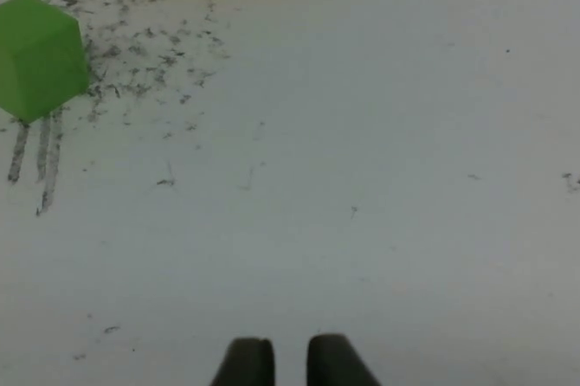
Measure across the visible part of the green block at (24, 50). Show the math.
Real size ≈ 4.8 cm
Edge pixels: (2, 3), (52, 110)
Size in the image = √((52 - 2)² + (110 - 3)²) = 118 px
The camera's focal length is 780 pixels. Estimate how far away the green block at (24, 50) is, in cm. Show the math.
Distance = focal length × real size / size in the image = 780 × 4.8 / 118 = 31.7 cm
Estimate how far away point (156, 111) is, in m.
0.338
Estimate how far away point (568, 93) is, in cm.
35.0
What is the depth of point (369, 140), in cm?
32.5
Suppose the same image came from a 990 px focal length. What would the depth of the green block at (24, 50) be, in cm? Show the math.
Distance = focal length × real size / size in the image = 990 × 4.8 / 118 = 40.3 cm
